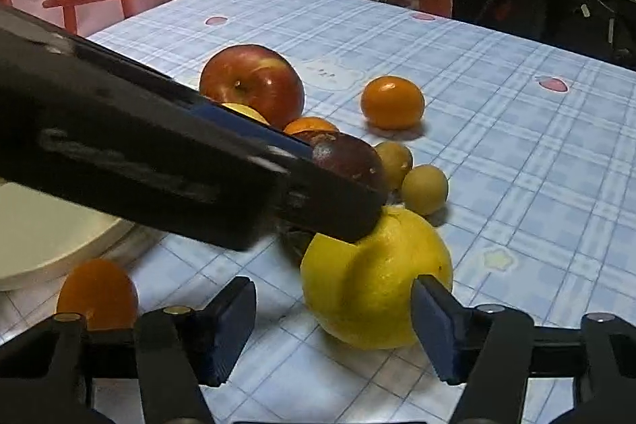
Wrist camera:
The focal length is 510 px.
In the picture, if the yellow lemon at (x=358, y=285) slid a little to the right, would the sideways gap between the yellow lemon and the red apple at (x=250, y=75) widen?
Answer:
yes
Which of the yellow lemon or the red apple could a straight wire from the camera reach only using the longer length?
Answer:
the red apple
To approach the red apple from the side facing the orange at (x=392, y=103), do I come in from the right or left, in the camera view?
Answer:
right
